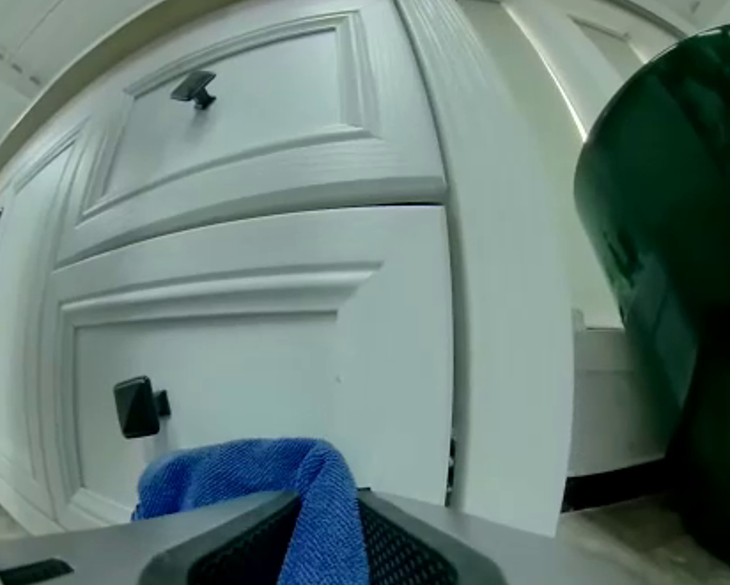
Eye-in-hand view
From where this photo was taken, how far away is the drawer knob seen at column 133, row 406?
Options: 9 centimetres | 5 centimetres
9 centimetres
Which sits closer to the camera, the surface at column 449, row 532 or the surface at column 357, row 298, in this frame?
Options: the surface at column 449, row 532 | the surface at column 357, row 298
the surface at column 449, row 532
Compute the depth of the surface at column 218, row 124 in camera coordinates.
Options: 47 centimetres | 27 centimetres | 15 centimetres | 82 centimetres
15 centimetres
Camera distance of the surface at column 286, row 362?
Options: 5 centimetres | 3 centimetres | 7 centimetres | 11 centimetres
11 centimetres
